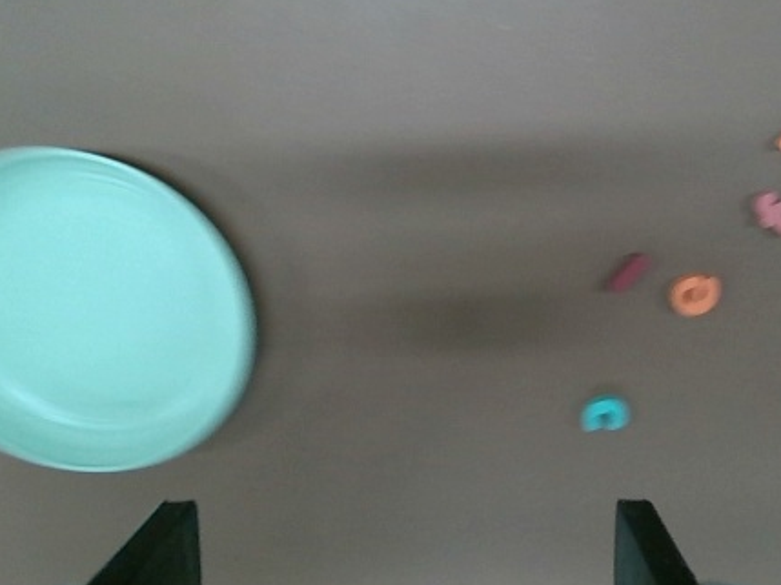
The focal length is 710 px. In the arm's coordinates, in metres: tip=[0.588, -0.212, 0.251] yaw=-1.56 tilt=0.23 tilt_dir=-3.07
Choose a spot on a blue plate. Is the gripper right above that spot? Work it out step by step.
Blue plate: pixel (70, 308)
Where the gripper would land: (428, 216)
Offset right in the image ≈ -0.217 m
Offset up in the image ≈ -0.050 m
Image right, in the arm's axes = (cos(yaw), sin(yaw)) = (cos(-1.56), sin(-1.56)) = (0.011, -1.000)
Image up, in the arm's axes = (-sin(yaw), cos(yaw)) = (1.000, 0.011)
Move = offset right × image right + offset up × image up = -0.217 × (0.011, -1.000) + (-0.050) × (1.000, 0.011) = (-0.052, 0.216) m
Goal = tip + move = (0.588, -0.212) + (-0.052, 0.216) = (0.536, 0.004) m
Distance to move = √((-0.052)² + 0.216²) = 0.222 m
Lined up (within 0.02 m)? 0.222 ≥ 0.02, so no
